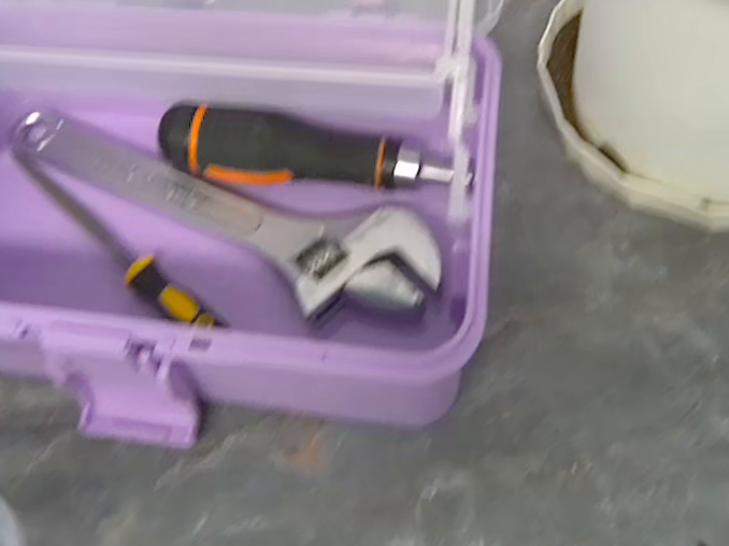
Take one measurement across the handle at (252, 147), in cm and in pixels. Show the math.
True span ≈ 11.6 cm
Edges: (158, 136), (393, 164)
Span in pixels = √((393 − 158)² + (164 − 136)²) = 237 px
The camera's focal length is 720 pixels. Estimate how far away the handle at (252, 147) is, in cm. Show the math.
Depth = focal length × true span ÷ span in pixels = 720 × 11.6 ÷ 237 = 35.2 cm
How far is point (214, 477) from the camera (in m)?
0.293
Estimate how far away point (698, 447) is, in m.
0.284
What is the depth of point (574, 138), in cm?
36.4
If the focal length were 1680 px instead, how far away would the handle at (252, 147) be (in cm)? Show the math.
Depth = focal length × true span ÷ span in pixels = 1680 × 11.6 ÷ 237 = 82.2 cm
